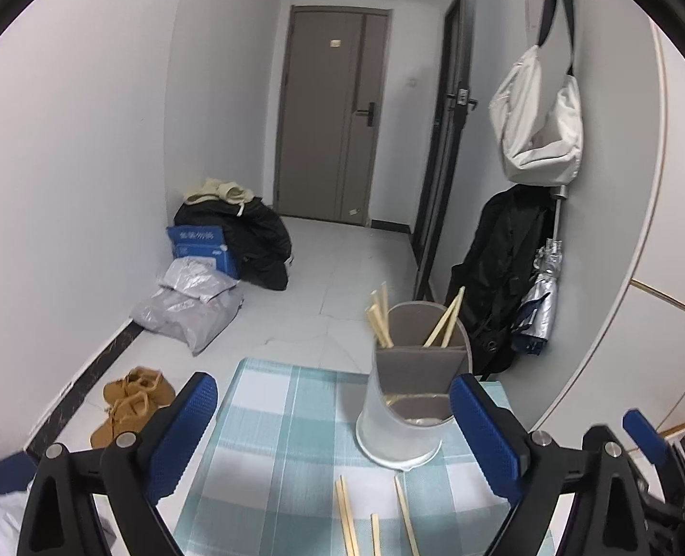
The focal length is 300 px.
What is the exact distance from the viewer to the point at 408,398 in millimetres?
278

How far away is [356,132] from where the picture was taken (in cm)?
223.7

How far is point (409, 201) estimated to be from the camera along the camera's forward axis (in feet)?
8.051

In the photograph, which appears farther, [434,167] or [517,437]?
[434,167]

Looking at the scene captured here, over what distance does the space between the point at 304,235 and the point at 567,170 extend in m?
1.931

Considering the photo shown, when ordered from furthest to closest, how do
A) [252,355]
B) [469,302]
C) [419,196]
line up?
[419,196] > [252,355] > [469,302]

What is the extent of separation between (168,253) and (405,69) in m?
2.177

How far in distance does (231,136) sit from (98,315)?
1.362 meters

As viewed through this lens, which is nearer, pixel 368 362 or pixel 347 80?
pixel 368 362

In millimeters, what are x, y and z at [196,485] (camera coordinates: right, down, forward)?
(-162, 229, 239)

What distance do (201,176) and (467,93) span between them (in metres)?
1.323

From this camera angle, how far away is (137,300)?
3.295 ft

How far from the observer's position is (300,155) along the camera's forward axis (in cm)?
237.4

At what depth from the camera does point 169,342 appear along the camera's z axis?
1.002 m

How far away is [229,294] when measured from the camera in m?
1.195

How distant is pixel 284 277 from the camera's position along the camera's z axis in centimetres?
143.6

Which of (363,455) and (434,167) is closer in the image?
(363,455)

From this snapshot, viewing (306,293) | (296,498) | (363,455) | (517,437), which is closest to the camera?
(517,437)

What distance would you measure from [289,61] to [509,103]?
2284mm

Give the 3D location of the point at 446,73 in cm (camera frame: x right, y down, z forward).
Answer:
(76.2, -150.8, 168.0)

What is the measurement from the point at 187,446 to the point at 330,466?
28.7cm

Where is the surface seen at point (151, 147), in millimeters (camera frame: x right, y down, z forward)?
(-758, -543, 926)

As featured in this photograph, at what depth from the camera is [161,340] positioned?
0.995m
